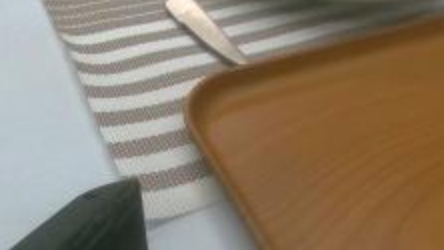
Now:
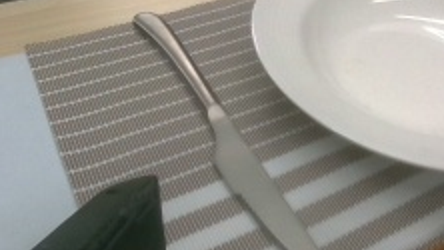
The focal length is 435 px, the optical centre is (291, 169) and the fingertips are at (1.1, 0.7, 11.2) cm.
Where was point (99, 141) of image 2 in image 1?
out of view
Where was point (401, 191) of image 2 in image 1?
[318, 29]
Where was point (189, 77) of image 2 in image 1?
out of view
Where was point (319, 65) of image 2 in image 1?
out of view
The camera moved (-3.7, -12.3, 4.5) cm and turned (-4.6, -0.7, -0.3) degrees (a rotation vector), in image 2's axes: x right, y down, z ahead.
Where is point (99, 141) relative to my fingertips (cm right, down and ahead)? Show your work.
In image 1: out of view, so can't triangulate
Depth ≈ 22.9 cm
Right of the camera = (x − centre x) × depth / focal length = (99 − 291) × 22.9 / 435 = -10.1 cm
Down from the camera = (y − centre y) × depth / focal length = (141 − 169) × 22.9 / 435 = -1.5 cm
From the fingertips = (right, down, depth) − fingertips = (-10.1, -1.5, 22.9) − (1.1, 0.7, 11.2) = (-11.2, -2.2, 11.7) cm
Between the fingers? no
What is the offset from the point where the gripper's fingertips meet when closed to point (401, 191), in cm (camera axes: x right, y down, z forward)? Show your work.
In image 1: (318, 29)
Lens distortion: small
Without the rotation = (318, 29) rotated by (4.6, 0.7, 0.3) degrees = (325, -11)
Parallax in y = -11 − 191 = -202 px
Pixels from centre = -11 − 169 = -180 px
Depth = (focal length × move down − pixels from centre × move ahead) / parallax = (435 × (-12.3) − (-180) × 4.5) / (-202) = (-5350.5 − (-810)) / (-202) = -4540.5 / (-202) = 22.5 cm
Right of the camera = (x − centre x) × depth / focal length = (401 − 291) × 22.5 / 435 = 5.7 cm
Down from the camera = (y − centre y) × depth / focal length = (191 − 169) × 22.5 / 435 = 1.1 cm
From the fingertips = (right, down, depth) − fingertips = (5.7, 1.1, 22.5) − (1.1, 0.7, 11.2) = (4.6, 0.4, 11.3) cm
Between the fingers? no
